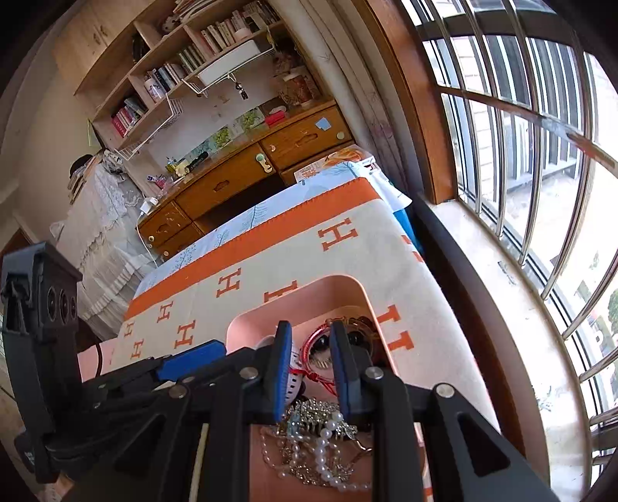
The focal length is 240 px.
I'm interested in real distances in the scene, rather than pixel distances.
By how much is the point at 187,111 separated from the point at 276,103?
562 millimetres

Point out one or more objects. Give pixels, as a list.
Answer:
- red bangle [315, 349]

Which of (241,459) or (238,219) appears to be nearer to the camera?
(241,459)

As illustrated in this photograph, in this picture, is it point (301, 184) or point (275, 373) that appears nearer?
point (275, 373)

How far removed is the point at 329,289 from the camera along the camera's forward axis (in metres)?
0.196

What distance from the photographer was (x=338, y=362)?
9.0cm

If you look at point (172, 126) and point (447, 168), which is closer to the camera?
point (447, 168)

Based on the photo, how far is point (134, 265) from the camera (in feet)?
3.528

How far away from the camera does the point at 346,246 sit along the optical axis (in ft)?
0.894

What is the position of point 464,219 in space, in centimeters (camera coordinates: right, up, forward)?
(50.0, 15.2, 63.8)

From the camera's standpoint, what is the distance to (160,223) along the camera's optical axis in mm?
1021

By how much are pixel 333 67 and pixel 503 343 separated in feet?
3.266

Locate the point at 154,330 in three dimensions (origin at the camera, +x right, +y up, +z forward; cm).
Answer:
(-29.2, -12.1, 36.4)

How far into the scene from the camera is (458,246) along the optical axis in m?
0.602

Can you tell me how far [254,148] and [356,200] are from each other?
696 millimetres

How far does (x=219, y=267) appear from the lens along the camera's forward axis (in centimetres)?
38.1

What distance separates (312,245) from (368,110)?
0.718m

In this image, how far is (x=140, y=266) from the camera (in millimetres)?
1117
